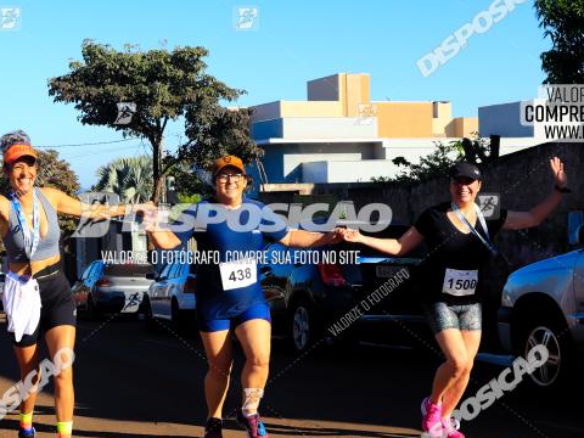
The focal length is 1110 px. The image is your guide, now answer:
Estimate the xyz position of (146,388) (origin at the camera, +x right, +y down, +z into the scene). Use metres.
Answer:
(-1.48, 1.73, 11.22)

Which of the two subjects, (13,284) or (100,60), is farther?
(100,60)

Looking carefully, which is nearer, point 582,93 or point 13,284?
point 13,284

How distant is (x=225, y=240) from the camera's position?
293 inches

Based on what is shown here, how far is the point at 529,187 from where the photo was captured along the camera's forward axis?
747 inches

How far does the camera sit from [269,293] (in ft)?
48.2

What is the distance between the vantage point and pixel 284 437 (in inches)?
323

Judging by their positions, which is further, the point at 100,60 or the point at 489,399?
the point at 100,60

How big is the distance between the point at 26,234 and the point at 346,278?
6709 millimetres

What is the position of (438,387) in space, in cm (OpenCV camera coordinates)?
(103, 118, 782)

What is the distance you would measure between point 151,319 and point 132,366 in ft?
26.5

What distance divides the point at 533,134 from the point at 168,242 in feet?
168

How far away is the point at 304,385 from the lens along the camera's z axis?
37.1 feet

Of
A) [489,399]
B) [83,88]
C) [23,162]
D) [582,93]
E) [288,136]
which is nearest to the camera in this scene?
[23,162]

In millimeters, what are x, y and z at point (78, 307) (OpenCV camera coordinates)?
(-5341, 2205, 27531)

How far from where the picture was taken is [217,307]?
7.55 m

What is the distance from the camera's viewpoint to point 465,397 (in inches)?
405

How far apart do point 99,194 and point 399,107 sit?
29906 mm

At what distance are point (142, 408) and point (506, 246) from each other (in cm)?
1148

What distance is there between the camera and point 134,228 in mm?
7031

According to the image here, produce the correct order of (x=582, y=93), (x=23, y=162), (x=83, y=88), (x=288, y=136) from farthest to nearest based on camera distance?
(x=288, y=136)
(x=83, y=88)
(x=582, y=93)
(x=23, y=162)

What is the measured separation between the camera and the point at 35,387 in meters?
7.13

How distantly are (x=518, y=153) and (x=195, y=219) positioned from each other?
12202 millimetres
